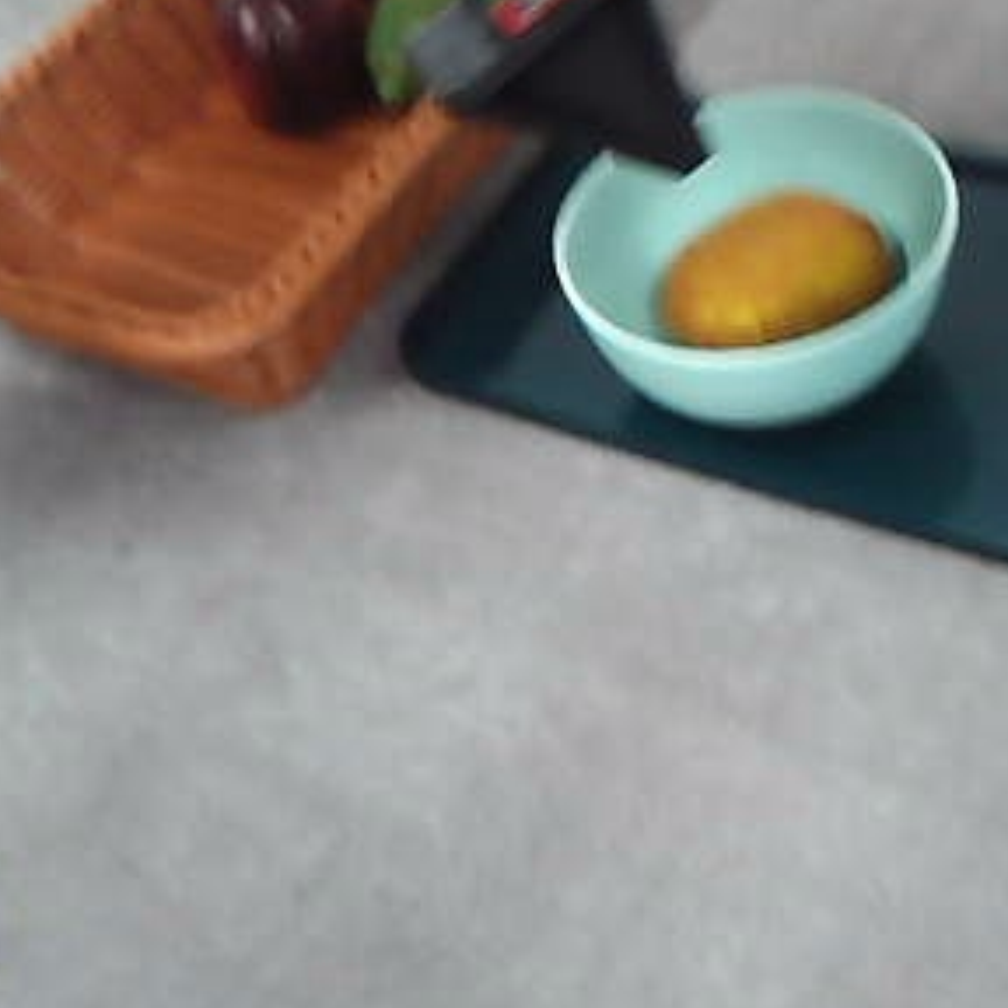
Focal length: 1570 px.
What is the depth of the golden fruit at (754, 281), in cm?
47.6
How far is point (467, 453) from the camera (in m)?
0.518
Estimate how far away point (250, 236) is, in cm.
60.0
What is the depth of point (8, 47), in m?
0.748
